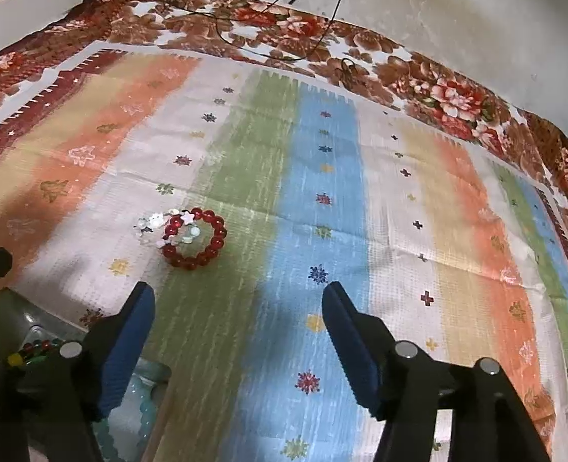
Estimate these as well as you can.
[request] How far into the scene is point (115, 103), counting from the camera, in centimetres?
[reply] About 42.8 centimetres
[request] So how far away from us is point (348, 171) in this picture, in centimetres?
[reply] About 45.5 centimetres
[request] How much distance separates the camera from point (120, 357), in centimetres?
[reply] About 7.6 centimetres
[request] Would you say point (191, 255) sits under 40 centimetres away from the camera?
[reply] Yes
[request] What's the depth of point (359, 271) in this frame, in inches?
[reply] About 13.5 inches
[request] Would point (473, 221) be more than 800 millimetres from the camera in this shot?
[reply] No
